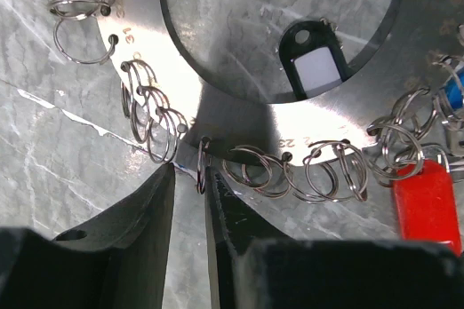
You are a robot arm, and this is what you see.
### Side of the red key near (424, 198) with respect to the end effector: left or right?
right

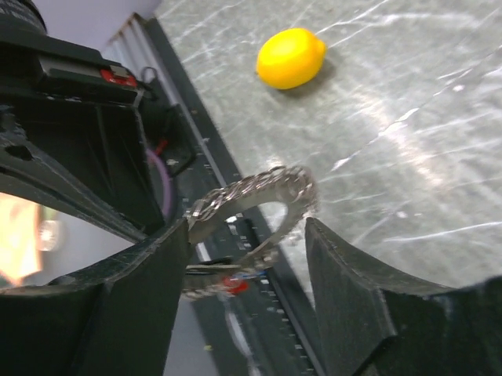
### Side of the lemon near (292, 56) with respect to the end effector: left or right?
right

